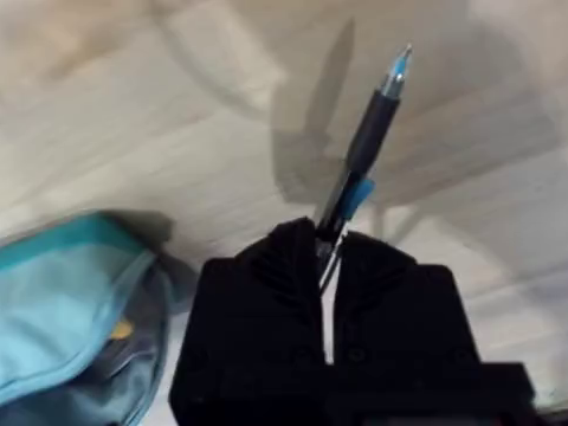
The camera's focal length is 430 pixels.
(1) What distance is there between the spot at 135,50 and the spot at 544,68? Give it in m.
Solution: Around 0.192 metres, point to point.
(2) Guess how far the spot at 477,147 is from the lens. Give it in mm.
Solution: Its depth is about 218 millimetres.
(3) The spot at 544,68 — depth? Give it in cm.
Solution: It's roughly 19.1 centimetres from the lens.
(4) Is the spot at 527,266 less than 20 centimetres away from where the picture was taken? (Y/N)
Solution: N.
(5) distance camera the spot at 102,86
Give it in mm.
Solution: The spot at 102,86 sits about 222 millimetres away.
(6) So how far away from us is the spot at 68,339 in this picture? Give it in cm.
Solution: 22.0 centimetres or so.
